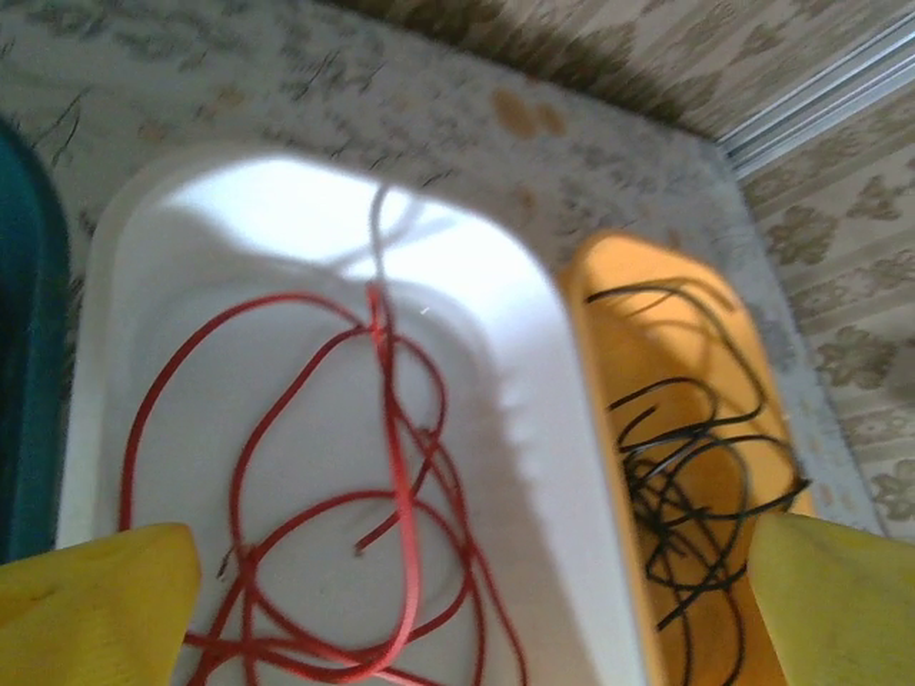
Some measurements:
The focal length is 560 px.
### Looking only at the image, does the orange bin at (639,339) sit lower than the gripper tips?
no

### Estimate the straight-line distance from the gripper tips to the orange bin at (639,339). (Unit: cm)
28.9 cm

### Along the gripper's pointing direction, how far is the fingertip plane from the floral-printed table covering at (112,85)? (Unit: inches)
6.4 in

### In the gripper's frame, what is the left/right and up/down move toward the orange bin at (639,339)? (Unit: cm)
right 11.1 cm; down 8.1 cm

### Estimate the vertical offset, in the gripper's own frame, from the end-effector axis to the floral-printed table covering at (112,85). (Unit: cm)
up 6.9 cm

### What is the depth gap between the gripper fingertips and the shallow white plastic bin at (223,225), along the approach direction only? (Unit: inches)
4.1 in

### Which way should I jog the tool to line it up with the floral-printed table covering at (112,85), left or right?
left

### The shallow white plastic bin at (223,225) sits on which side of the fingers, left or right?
left

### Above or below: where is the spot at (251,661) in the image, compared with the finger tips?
below

